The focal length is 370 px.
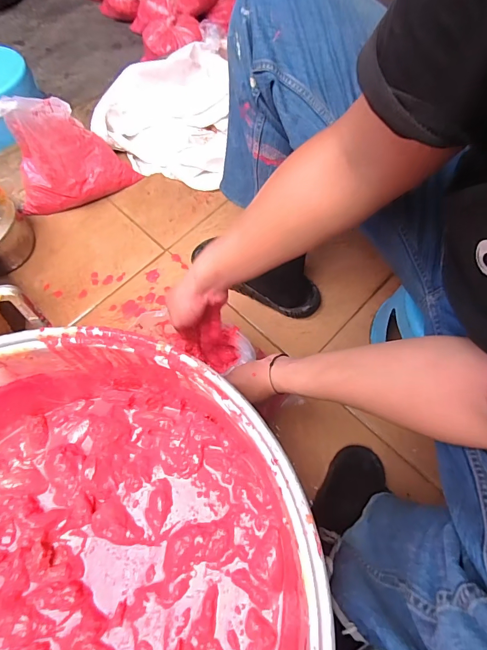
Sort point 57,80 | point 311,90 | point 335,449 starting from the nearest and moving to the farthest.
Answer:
1. point 311,90
2. point 335,449
3. point 57,80

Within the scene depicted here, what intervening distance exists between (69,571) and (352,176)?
55.7 centimetres

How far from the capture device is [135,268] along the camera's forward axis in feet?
2.514

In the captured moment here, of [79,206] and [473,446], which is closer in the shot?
[473,446]

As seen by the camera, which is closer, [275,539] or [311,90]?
[311,90]

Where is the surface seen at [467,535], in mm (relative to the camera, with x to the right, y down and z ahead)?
(152, 141, 250)

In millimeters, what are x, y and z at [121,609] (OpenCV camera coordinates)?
(-145, 341, 458)

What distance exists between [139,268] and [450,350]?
24.28 inches

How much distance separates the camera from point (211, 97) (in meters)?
0.883

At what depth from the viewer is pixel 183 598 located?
45.6cm

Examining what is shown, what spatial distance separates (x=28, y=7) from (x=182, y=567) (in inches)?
63.42

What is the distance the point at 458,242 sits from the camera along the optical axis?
27.7 cm

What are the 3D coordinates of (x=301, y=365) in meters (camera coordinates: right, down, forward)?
(0.069, 0.046, 0.432)

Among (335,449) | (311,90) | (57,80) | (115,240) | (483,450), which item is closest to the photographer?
(483,450)

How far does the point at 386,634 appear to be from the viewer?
0.303 metres

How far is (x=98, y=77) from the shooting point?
103.9 cm

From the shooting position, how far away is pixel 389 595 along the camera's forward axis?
1.185 feet

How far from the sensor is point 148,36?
99.7cm

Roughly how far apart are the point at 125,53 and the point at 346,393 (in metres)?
1.193

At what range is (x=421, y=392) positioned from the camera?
0.315 m

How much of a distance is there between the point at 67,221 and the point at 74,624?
0.706 meters

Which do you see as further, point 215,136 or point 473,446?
point 215,136

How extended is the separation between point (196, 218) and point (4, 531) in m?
0.625
